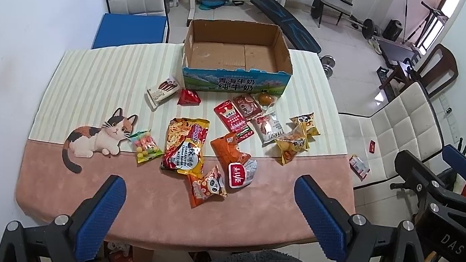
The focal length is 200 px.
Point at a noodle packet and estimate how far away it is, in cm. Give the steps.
Pixel: (187, 134)
Edge pixels: (166, 142), (201, 147)
Span in pixels = √((201 - 166)² + (147 - 142)²) = 35 px
Physical span ≈ 10.0 cm
Distance = focal length × physical span / span in pixels = 200 × 10.0 / 35 = 57.1 cm
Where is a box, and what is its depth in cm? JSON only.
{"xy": [227, 56], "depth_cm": 74.3}
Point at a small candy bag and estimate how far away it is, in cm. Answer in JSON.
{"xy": [144, 144], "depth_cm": 56.8}
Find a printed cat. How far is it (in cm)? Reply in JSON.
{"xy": [87, 140], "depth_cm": 57.7}
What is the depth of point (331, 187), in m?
0.518
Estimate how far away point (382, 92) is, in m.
1.619
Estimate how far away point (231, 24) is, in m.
0.692
